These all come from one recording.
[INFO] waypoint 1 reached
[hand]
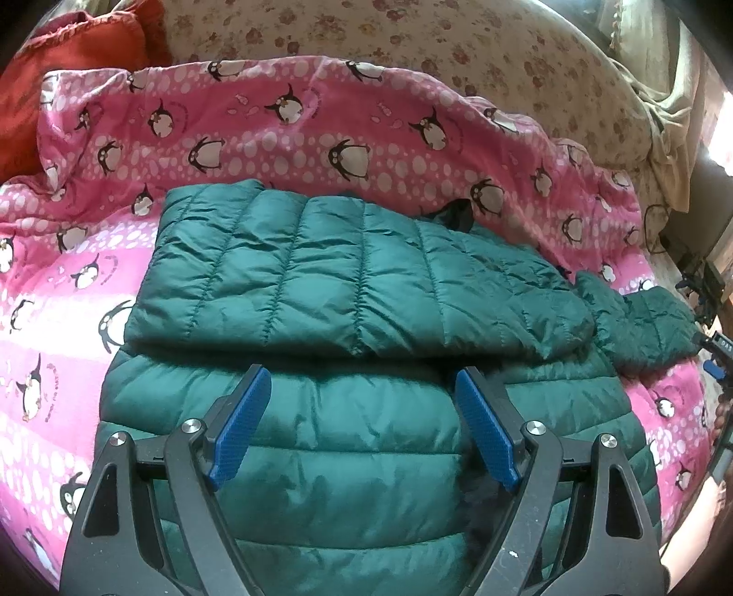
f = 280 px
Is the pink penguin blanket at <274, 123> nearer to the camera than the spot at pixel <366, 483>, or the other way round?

spot at pixel <366, 483>

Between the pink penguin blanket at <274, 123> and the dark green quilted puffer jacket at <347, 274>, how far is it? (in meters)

0.252

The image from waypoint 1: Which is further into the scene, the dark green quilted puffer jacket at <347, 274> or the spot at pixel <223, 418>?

dark green quilted puffer jacket at <347, 274>

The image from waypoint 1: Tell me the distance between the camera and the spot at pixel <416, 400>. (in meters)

0.149

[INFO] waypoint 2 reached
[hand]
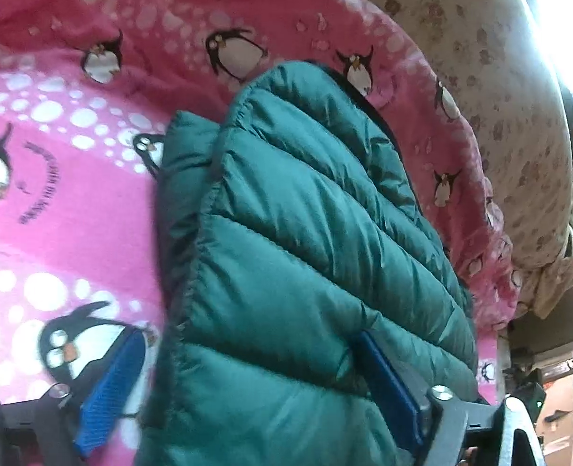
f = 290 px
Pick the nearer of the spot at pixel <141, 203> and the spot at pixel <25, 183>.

spot at pixel <25, 183>

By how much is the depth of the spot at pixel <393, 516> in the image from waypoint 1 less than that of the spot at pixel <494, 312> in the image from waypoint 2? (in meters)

0.414

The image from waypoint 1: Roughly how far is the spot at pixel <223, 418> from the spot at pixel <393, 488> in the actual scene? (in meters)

0.084

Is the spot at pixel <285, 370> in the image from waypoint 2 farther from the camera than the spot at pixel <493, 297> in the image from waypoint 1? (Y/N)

N.

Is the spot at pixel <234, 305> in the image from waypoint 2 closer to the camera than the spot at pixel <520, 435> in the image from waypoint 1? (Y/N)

N.

